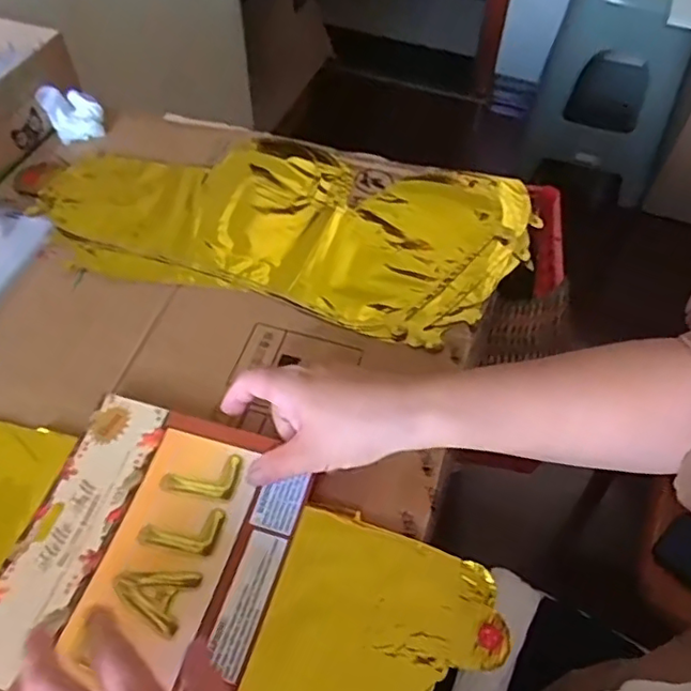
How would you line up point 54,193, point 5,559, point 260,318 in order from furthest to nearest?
point 54,193 → point 260,318 → point 5,559

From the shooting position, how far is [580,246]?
212.2 cm

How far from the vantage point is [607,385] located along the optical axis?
1.212 feet

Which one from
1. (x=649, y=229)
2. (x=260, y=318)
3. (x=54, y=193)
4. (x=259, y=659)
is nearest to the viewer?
(x=259, y=659)

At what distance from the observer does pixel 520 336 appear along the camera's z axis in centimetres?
88.1

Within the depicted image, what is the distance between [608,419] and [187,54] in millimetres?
1307

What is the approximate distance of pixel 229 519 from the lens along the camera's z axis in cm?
40.6

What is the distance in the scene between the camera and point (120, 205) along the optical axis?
23.78 inches

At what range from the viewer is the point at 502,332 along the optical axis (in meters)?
0.887

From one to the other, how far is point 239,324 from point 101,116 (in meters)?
0.313

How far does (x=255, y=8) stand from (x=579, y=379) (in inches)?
73.09

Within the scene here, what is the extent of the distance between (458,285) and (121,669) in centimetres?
39.3

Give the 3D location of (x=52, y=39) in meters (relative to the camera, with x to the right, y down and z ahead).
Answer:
(-0.285, -0.296, 0.662)

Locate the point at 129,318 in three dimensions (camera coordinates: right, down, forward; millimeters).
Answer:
(-173, -20, 519)

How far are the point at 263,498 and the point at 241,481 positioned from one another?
1.9 cm

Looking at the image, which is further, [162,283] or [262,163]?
[262,163]

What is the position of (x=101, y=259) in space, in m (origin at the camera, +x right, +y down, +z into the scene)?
(-0.209, -0.071, 0.558)

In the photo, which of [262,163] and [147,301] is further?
[262,163]

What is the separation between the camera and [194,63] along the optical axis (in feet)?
4.638

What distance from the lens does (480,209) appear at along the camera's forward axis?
0.606 meters

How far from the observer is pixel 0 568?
381 millimetres

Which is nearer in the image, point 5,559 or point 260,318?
point 5,559

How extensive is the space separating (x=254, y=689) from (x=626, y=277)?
2.071m
